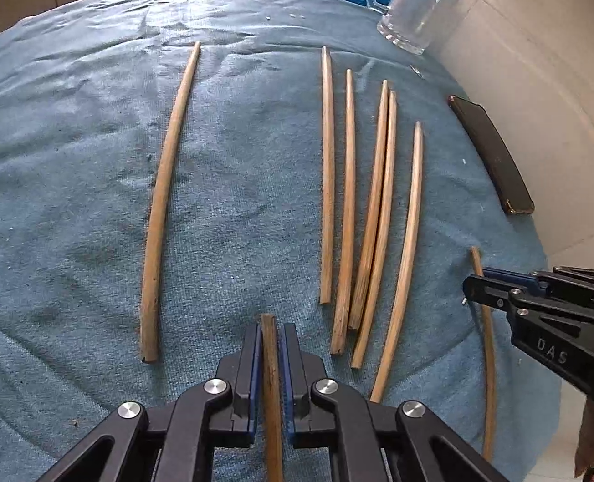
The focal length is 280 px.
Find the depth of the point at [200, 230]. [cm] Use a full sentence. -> Looking through the camera, the point at [200, 230] is about 13.3 centimeters away.
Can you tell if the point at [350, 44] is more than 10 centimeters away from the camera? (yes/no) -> yes
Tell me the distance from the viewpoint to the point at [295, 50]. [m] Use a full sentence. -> The distance from the camera to the point at [295, 50] is 0.218 meters.
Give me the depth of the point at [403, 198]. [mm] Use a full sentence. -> The camera sees the point at [403, 198] at a depth of 186 millimeters.
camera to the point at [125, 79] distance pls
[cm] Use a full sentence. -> Measured from the camera, the point at [125, 79] is 15.3 centimeters away.
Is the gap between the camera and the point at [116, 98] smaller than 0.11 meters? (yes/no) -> no
